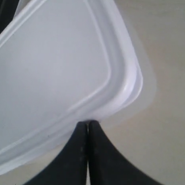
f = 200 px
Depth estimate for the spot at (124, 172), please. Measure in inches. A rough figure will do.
3in
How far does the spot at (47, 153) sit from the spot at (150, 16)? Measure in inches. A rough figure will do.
7in
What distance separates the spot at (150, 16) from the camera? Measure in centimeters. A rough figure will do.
18cm
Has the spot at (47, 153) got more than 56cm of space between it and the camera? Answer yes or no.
No
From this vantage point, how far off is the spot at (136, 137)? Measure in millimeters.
168mm
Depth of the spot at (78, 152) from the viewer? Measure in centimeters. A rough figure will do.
8cm
